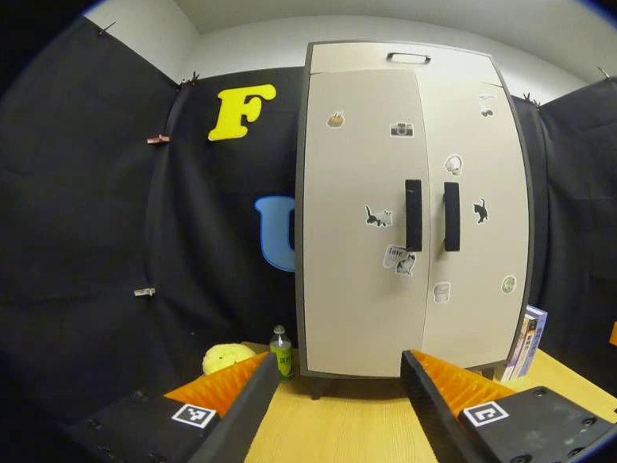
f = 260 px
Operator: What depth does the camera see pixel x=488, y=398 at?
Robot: 2.5 in
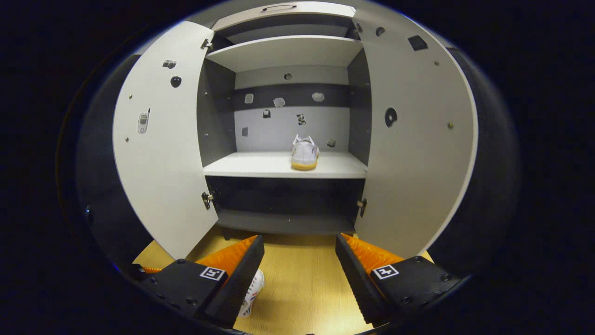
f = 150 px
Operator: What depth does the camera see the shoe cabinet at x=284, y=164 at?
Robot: 16.0 in
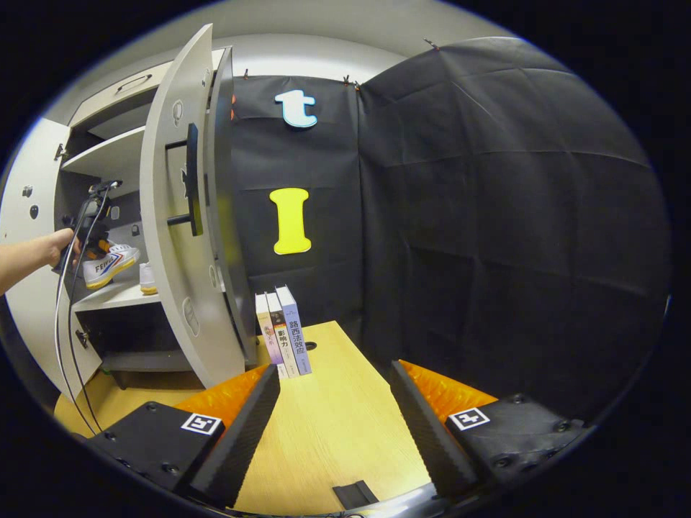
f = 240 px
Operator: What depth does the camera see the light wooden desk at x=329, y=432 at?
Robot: 13.3 in
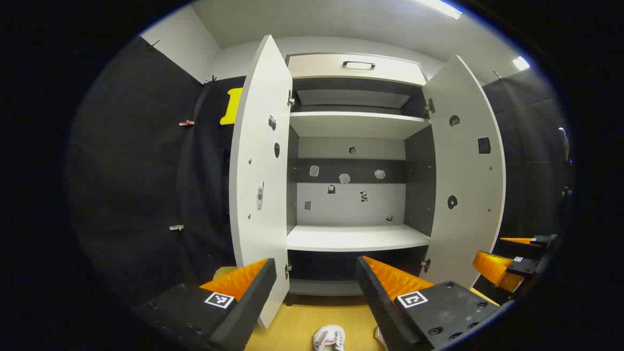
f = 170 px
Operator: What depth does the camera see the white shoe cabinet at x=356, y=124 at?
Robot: 23.0 in
